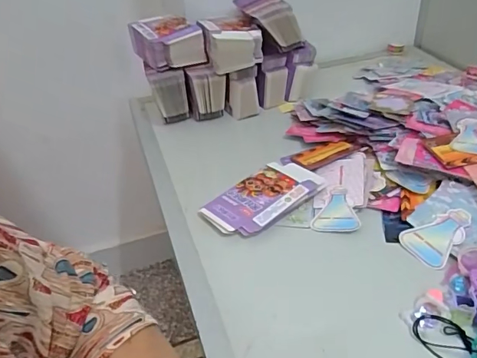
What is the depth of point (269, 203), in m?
0.556
